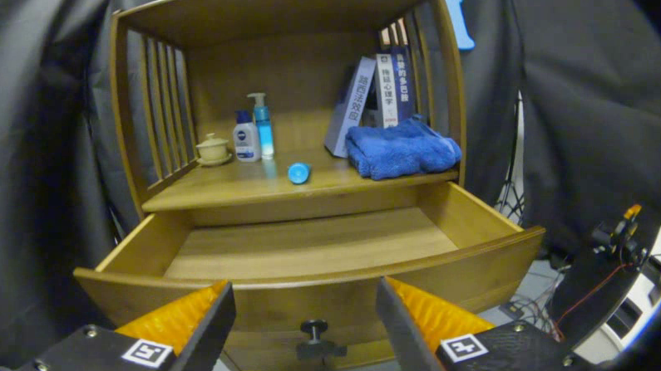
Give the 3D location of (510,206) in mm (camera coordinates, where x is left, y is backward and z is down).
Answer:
(-921, -1162, 121)

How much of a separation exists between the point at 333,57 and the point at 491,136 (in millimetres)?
702

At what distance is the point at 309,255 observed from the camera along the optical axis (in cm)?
42.5

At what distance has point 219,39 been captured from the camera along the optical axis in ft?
1.794

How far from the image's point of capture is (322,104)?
2.289 feet

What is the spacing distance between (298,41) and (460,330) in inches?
29.64

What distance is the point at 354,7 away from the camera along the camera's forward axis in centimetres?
44.6

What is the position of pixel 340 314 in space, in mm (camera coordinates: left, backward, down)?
(-11, -221, 134)

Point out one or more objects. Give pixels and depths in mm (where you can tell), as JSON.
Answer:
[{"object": "towel", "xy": [401, 148], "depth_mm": 400}, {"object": "pulled-out drawer", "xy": [308, 272]}, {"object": "cup", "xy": [213, 148], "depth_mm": 587}]

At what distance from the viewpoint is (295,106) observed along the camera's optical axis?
2.255ft

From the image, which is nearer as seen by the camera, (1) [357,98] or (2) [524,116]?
(1) [357,98]

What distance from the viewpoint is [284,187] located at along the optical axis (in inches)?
16.14

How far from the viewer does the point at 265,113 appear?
0.609 m

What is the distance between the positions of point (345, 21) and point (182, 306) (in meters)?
0.686

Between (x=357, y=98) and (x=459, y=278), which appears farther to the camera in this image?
(x=357, y=98)

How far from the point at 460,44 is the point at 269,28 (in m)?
0.658

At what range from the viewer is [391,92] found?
0.541 m

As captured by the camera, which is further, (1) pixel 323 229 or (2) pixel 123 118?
(1) pixel 323 229
